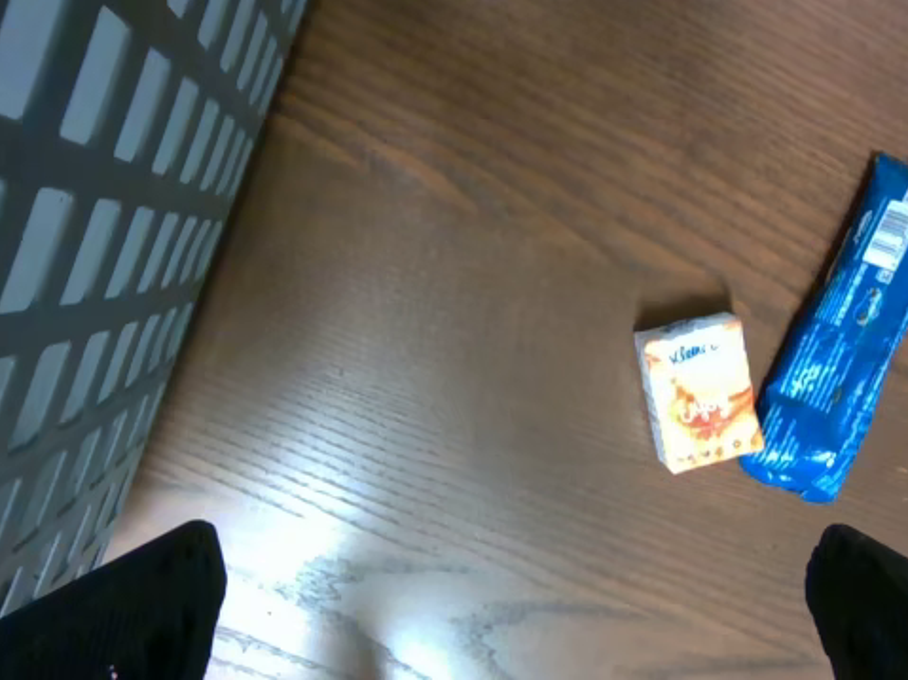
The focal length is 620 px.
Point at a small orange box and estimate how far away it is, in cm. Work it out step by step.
Location: (690, 351)
Endpoints: (686, 320), (713, 462)
Apparent span = √((713 - 686)² + (462 - 320)²) = 145 px
True span ≈ 7.5 cm
Depth = focal length · true span / apparent span = 620 · 7.5 / 145 = 32.1 cm
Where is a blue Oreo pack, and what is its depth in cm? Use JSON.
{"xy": [817, 404], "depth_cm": 33.1}
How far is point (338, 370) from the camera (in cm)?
31.7
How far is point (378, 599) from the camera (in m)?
0.333
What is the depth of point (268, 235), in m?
0.306
